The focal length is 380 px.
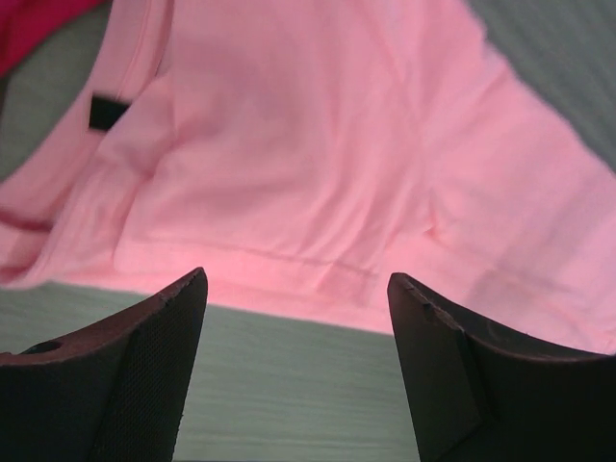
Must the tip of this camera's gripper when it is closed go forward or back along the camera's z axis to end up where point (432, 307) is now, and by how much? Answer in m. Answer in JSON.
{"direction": "back", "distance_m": 0.044}

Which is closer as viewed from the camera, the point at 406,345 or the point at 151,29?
the point at 406,345

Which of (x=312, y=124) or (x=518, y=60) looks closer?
(x=312, y=124)

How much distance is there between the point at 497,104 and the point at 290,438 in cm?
31.3

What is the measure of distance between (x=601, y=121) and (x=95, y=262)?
13.80 inches

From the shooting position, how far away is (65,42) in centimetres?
15.3

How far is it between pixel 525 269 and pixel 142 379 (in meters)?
0.338

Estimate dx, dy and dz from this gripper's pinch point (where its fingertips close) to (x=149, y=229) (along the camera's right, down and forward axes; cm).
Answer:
(-7.4, -2.0, 3.5)

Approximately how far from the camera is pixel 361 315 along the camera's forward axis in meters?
0.288

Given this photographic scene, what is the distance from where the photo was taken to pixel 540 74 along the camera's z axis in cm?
24.0

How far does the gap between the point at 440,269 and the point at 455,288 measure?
0.103 feet

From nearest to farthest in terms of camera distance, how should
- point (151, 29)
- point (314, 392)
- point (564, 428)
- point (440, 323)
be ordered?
1. point (564, 428)
2. point (440, 323)
3. point (151, 29)
4. point (314, 392)

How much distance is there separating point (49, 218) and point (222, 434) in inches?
8.47

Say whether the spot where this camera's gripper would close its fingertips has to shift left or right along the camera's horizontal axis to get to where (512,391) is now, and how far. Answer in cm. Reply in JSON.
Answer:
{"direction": "right", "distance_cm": 3.8}

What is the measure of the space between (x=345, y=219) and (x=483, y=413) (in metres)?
0.174

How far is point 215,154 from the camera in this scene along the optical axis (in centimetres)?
19.0

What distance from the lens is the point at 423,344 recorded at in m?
0.108

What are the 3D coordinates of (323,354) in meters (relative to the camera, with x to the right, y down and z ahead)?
(0.012, 0.095, 0.297)

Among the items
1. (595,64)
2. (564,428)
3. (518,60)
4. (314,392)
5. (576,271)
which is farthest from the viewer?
(576,271)

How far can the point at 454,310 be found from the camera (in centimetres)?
10.3

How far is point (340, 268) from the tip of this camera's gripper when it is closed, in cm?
11.3

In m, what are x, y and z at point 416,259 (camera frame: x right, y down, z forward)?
(0.080, 0.019, 0.281)

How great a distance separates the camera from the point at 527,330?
388 millimetres

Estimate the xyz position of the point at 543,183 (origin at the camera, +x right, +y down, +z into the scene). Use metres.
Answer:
(0.181, -0.038, 0.289)

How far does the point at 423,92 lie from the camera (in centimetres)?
21.8

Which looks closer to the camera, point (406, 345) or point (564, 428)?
point (564, 428)

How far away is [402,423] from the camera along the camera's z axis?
0.389 meters
